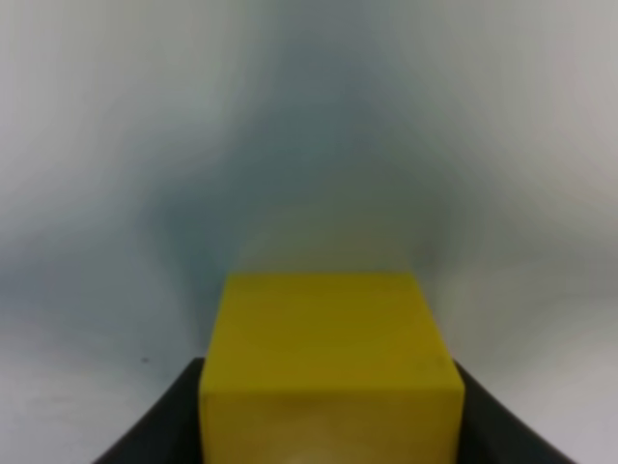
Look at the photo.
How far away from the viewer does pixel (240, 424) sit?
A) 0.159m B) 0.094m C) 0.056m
B)
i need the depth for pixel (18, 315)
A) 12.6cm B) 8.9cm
A)
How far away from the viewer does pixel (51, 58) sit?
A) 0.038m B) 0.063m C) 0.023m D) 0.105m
D)
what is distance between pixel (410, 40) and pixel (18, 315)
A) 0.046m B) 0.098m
B)
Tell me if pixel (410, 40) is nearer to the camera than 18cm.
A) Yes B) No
A)
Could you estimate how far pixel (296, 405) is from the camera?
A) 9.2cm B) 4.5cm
A)
